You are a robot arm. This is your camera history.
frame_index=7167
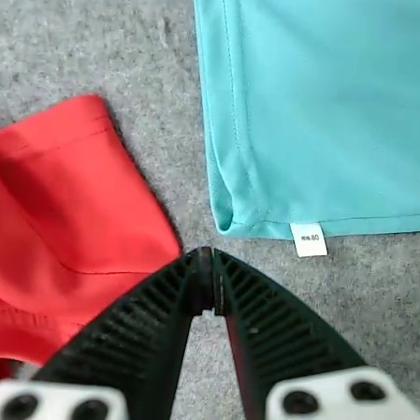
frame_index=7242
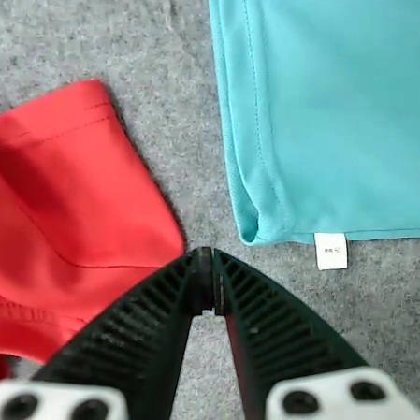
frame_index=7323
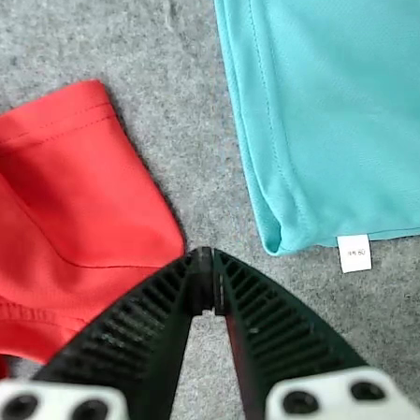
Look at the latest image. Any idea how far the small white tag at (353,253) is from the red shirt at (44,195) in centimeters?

15.3 centimetres

